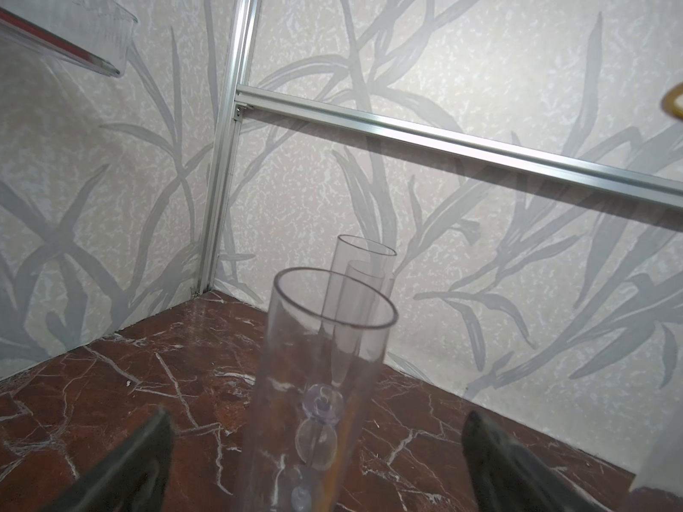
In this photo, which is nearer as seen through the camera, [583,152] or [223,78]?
[583,152]

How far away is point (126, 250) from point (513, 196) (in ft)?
2.147

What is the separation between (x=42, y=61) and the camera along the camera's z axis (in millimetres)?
290

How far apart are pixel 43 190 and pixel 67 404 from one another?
0.241 m

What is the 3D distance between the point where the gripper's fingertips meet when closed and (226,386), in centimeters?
33.6

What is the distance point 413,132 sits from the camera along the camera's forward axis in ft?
1.637

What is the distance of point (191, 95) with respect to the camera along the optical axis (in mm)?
491

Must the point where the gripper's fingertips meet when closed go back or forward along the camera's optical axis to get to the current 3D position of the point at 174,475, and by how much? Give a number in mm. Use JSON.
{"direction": "forward", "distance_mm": 160}

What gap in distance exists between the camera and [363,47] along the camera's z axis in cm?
52.6

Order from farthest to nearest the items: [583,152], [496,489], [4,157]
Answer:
[583,152]
[4,157]
[496,489]

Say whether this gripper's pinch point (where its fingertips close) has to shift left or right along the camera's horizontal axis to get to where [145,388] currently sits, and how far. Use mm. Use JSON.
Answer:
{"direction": "left", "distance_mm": 229}

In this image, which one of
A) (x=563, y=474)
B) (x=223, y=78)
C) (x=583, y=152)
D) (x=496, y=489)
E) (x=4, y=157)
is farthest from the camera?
(x=223, y=78)

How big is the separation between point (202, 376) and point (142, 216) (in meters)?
0.280

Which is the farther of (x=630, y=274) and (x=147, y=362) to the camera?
(x=630, y=274)

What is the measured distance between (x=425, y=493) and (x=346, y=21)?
0.678 meters

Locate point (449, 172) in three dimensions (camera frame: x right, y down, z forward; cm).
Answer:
(18.5, -13.6, 52.7)

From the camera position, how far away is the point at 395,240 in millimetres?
564

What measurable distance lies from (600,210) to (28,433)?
0.767 meters

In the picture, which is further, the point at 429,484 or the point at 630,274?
the point at 630,274

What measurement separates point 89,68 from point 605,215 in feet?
2.288

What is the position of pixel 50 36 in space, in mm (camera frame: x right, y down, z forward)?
(-238, -169, 215)

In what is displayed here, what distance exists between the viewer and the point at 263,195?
0.607 meters

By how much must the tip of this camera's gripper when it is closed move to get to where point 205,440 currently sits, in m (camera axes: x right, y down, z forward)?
(-0.136, 0.135, 0.203)

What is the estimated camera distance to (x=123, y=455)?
68 millimetres

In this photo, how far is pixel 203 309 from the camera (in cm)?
53.0

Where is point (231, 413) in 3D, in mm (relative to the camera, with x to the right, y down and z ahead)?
(-135, 180, 338)

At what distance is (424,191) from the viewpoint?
1.771 ft
